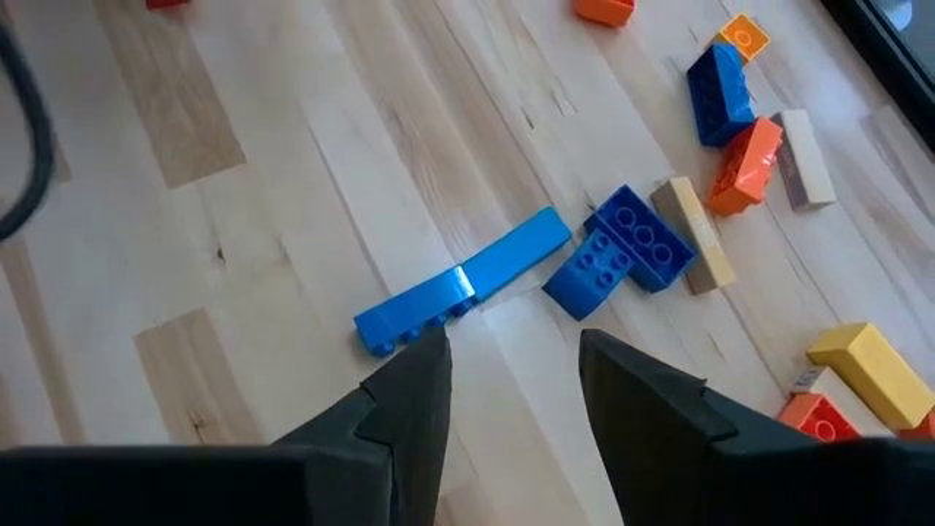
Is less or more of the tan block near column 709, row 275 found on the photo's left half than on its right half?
less
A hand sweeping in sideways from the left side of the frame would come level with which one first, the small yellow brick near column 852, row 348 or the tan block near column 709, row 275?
the tan block
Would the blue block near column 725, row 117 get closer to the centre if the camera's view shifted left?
no
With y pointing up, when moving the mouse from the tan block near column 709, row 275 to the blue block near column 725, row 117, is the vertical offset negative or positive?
positive
